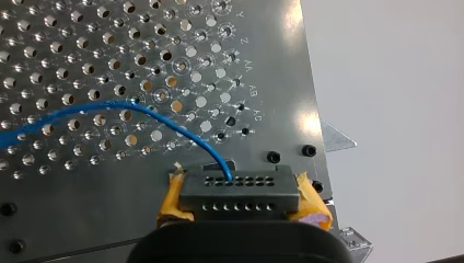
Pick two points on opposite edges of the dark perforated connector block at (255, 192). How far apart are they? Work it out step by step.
True span ≈ 3.9 cm
Edges: (180, 194), (298, 191)
Span in the image = √((298 − 180)² + (194 − 191)²) = 118 px
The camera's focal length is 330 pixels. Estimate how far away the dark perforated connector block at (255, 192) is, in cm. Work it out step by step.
Distance from the camera = focal length × true span / span in the image = 330 × 3.9 / 118 = 10.9 cm
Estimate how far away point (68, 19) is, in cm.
25.2
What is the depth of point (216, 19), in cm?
25.8
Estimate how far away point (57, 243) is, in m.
0.262
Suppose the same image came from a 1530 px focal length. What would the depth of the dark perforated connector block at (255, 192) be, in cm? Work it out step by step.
Distance from the camera = focal length × true span / span in the image = 1530 × 3.9 / 118 = 50.6 cm
